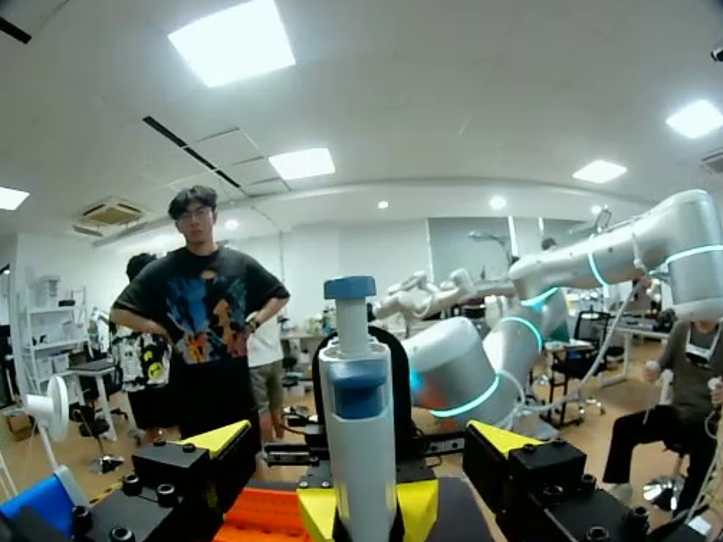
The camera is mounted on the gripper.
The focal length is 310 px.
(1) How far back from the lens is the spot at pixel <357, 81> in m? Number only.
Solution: 1.8
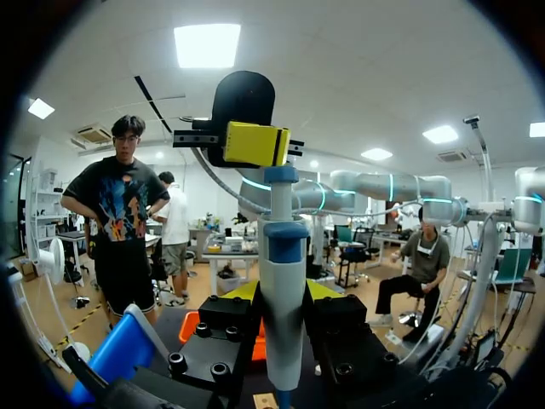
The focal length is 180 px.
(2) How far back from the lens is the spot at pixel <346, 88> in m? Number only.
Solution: 1.7
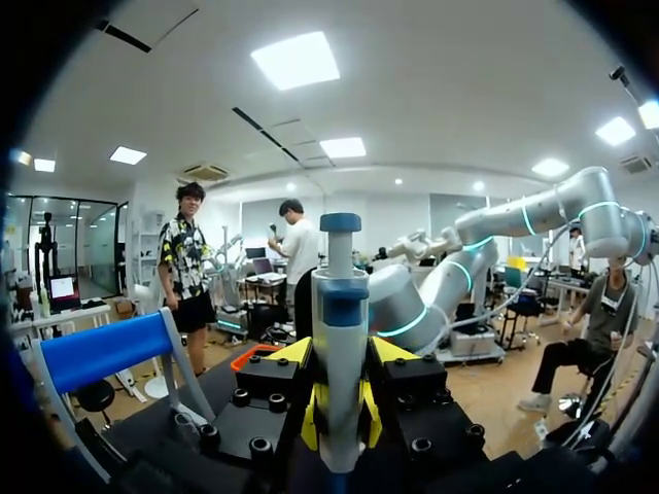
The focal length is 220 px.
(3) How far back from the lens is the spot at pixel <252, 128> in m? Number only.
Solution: 2.2
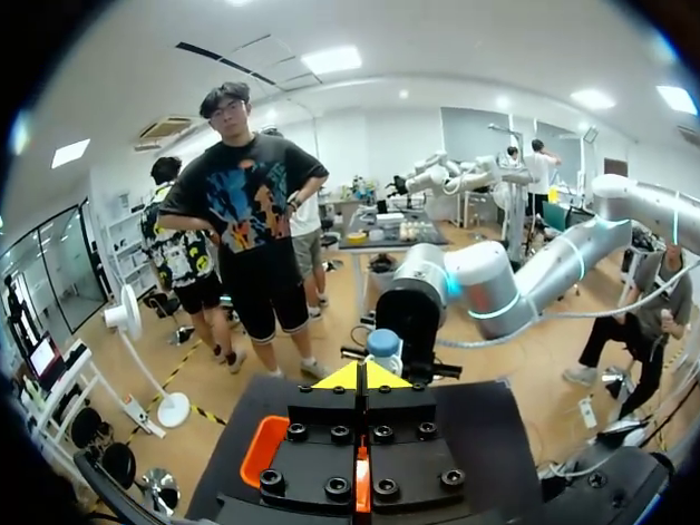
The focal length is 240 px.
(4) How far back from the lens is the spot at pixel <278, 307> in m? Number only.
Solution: 1.1
